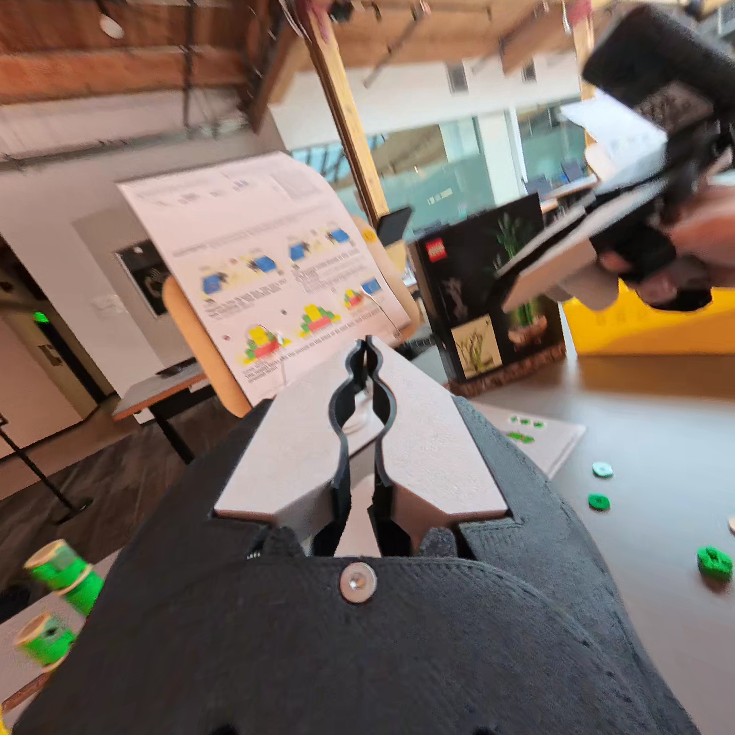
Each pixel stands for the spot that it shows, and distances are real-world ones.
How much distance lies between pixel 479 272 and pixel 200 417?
3.70m

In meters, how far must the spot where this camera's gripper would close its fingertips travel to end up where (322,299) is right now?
0.34

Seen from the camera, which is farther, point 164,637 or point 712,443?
point 712,443

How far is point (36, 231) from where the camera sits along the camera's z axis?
3.22 meters

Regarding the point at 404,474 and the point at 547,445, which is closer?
the point at 404,474

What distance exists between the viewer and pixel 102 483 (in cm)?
274.7

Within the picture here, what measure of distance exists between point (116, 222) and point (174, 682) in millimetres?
4670

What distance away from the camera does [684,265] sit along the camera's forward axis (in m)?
0.22

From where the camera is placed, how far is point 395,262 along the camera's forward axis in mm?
2019

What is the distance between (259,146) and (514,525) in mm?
5381

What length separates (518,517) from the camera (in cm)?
6.3

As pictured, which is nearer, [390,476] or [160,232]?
[390,476]

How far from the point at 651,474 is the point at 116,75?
4.75 meters

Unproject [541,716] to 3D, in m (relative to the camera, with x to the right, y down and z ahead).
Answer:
(0.021, 0.043, 0.038)

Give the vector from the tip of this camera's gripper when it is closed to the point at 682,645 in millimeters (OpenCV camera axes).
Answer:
(190, 182, 33)

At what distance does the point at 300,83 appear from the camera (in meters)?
3.86

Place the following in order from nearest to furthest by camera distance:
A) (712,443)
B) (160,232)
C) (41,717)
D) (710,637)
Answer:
(41,717) < (710,637) < (712,443) < (160,232)

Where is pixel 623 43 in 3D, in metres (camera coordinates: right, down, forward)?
(0.152, -0.191, 0.182)

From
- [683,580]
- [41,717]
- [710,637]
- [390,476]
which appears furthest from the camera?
[683,580]

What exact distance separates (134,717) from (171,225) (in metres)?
0.51

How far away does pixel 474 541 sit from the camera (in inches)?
2.33

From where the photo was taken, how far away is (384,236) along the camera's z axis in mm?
1873

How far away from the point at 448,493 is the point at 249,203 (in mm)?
526

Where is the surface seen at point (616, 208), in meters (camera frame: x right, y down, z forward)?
(0.160, -0.102, 0.198)

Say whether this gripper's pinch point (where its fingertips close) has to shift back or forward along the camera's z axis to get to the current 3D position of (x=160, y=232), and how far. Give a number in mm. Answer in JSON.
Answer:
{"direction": "forward", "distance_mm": 260}

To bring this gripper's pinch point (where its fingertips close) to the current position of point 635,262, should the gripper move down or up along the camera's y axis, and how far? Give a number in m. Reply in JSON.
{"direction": "up", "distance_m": 0.053}

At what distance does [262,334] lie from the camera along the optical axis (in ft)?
1.42
